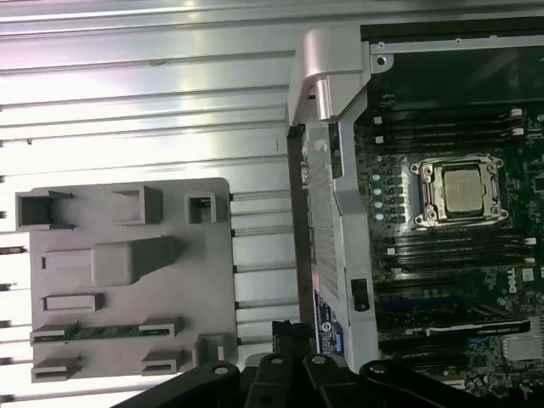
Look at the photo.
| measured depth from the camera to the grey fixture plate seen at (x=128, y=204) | 0.362 m |
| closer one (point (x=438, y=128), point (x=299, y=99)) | point (x=299, y=99) |
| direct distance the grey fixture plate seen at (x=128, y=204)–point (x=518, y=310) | 0.434 m |
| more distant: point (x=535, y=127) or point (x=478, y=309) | point (x=535, y=127) |
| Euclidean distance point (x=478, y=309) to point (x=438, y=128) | 0.188 m |
